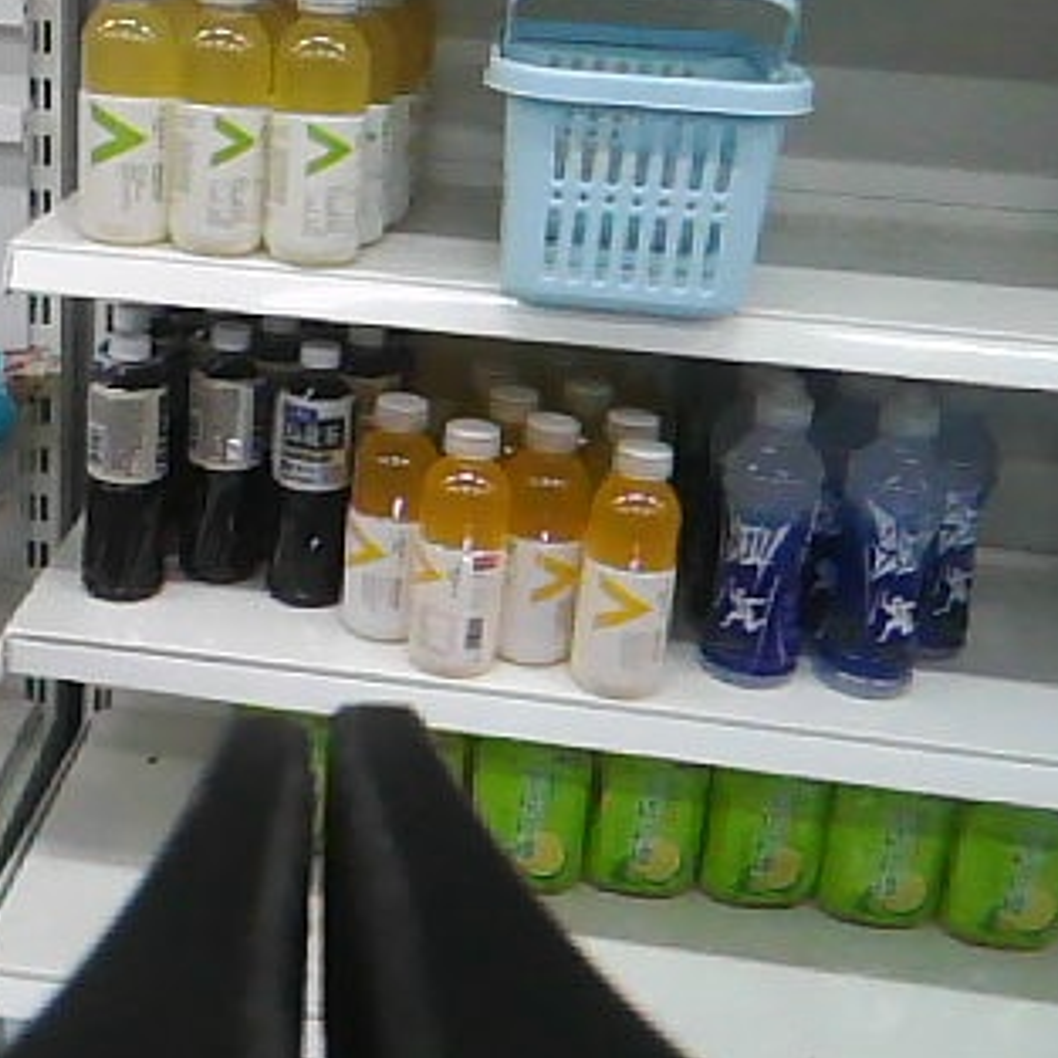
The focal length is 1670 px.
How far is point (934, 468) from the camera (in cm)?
117.8
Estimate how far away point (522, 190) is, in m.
1.04
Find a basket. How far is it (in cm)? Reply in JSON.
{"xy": [647, 140], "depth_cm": 100.8}
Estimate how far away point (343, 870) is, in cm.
9.8
